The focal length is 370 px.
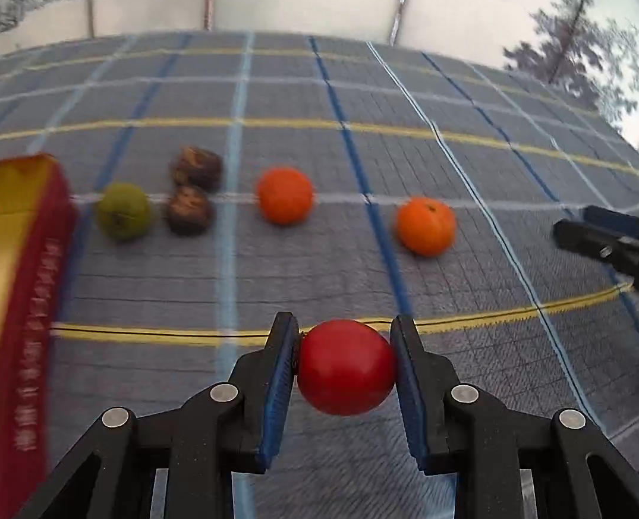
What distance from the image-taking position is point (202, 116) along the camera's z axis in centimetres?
32.3

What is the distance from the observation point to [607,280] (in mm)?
249

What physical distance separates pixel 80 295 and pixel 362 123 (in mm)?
295

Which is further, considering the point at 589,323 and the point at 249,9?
the point at 249,9

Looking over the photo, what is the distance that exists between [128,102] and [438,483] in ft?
1.378

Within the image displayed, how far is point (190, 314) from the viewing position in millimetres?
189

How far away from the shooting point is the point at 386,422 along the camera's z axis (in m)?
0.164

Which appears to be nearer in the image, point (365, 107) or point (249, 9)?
point (365, 107)

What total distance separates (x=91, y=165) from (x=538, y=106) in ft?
2.178

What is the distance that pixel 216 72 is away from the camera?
396 mm

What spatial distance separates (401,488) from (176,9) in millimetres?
1064

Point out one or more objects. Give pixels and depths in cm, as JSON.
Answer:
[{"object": "red tomato", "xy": [345, 368], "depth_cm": 9.8}, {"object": "green fruit", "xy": [122, 211], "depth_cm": 19.5}, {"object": "plaid tablecloth", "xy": [460, 159], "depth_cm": 33.5}]

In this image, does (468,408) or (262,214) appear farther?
(262,214)

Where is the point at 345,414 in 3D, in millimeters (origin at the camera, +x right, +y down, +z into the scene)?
(7, 48, 105)

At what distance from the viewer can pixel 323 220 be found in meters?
0.250

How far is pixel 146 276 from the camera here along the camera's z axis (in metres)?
0.200

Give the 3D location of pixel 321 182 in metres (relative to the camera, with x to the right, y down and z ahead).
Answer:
(0.002, -0.059, 0.277)

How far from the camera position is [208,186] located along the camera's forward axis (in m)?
0.247
